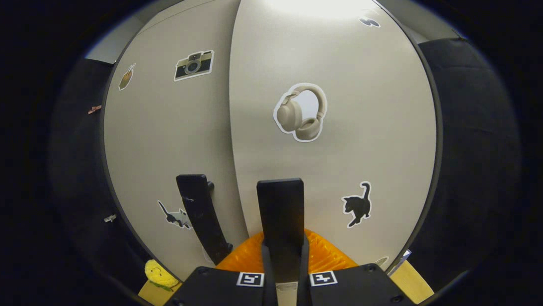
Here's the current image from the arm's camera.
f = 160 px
> Of point (307, 86) and point (255, 261), which lies nearer to the camera?
Comparing point (307, 86) with point (255, 261), the nearer to the camera is point (255, 261).
> distance camera point (309, 246)
The distance from the camera to point (309, 246) is 98 millimetres.
> Estimate the distance between the camera and point (317, 216).
The camera sees point (317, 216) at a depth of 138 millimetres.
> Between point (309, 246) and point (317, 216), how far is it?
As the crow flies, point (317, 216) to point (309, 246) is 44 millimetres.
> Let me know the depth of point (355, 191).
Point (355, 191) appears at a camera distance of 132 millimetres.
> Checking: how far is point (246, 155) from my camera right now?
Along the camera's viewing axis, point (246, 155) is 131 millimetres out.
